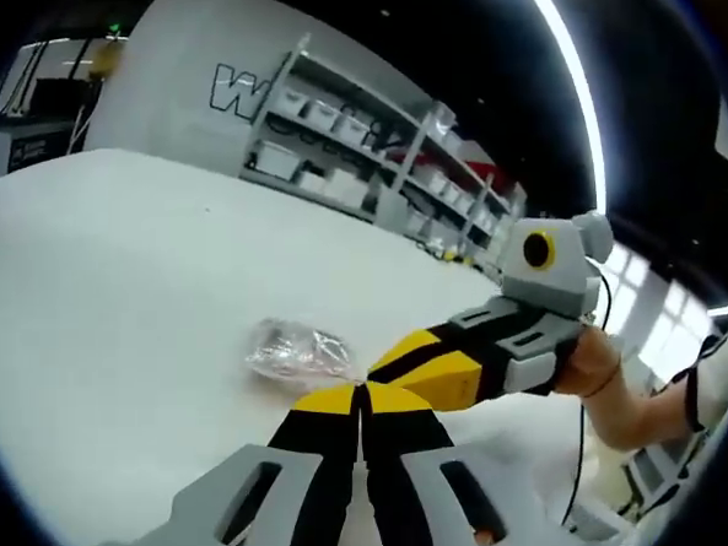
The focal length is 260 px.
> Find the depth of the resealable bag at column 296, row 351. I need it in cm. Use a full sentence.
The resealable bag at column 296, row 351 sits 15.7 cm from the camera.
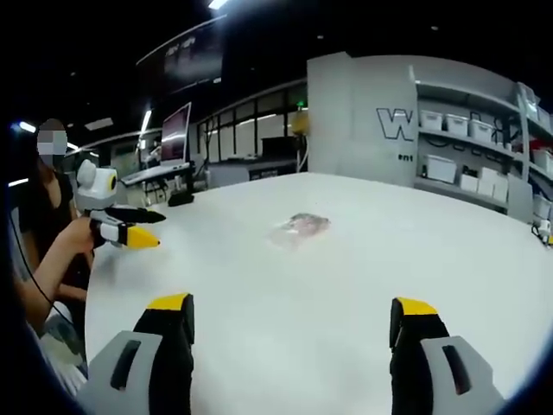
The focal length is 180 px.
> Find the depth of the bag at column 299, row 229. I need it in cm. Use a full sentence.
The bag at column 299, row 229 sits 36.1 cm from the camera.
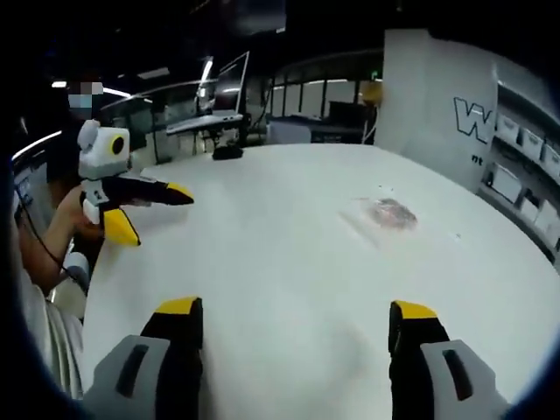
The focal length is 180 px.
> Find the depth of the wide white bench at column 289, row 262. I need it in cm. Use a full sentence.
The wide white bench at column 289, row 262 sits 20.2 cm from the camera.
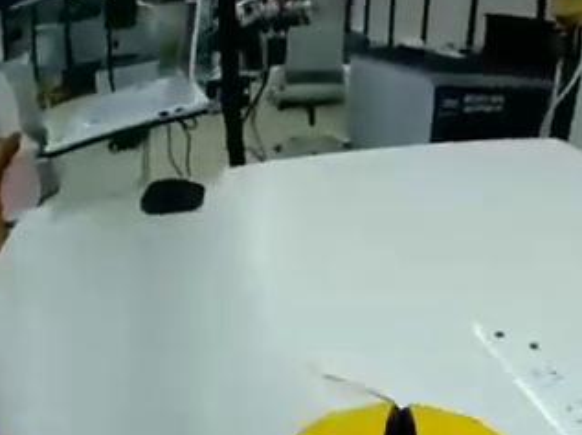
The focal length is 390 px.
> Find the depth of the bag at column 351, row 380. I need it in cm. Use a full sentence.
The bag at column 351, row 380 sits 27.4 cm from the camera.
